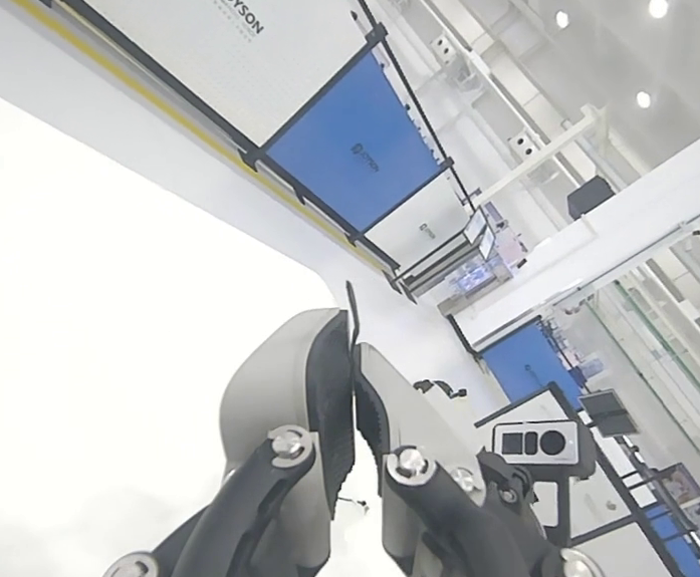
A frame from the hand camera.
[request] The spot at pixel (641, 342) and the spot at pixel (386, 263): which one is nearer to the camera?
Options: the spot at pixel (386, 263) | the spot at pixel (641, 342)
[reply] the spot at pixel (386, 263)
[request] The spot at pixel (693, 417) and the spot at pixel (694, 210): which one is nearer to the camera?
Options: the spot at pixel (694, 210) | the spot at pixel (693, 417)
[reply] the spot at pixel (694, 210)
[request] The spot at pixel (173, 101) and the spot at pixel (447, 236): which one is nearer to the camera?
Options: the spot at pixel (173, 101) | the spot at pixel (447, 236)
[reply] the spot at pixel (173, 101)
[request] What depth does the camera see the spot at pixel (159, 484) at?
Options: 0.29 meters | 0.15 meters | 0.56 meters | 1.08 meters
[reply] 0.29 meters
